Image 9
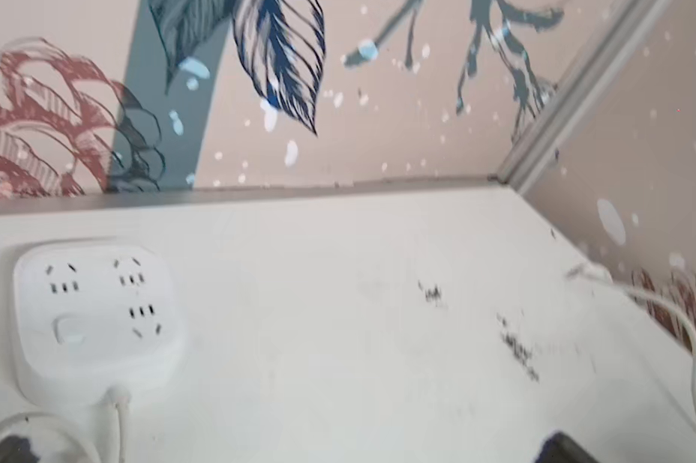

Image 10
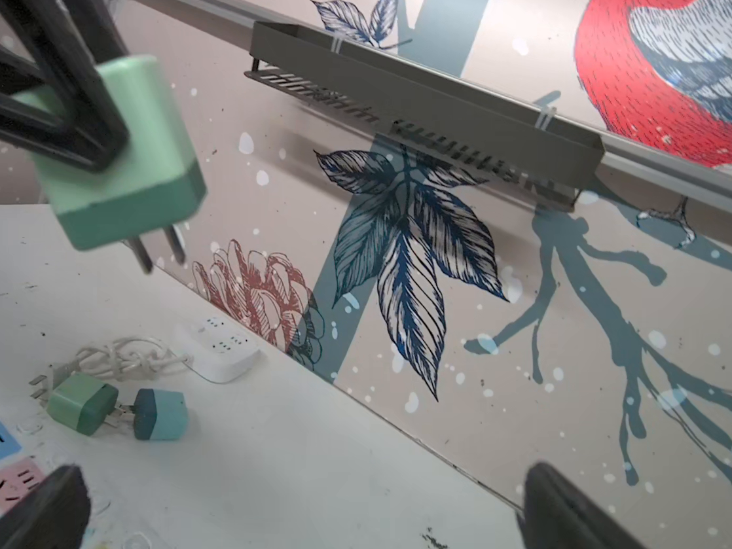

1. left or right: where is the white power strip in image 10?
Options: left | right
left
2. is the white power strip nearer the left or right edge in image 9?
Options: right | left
left
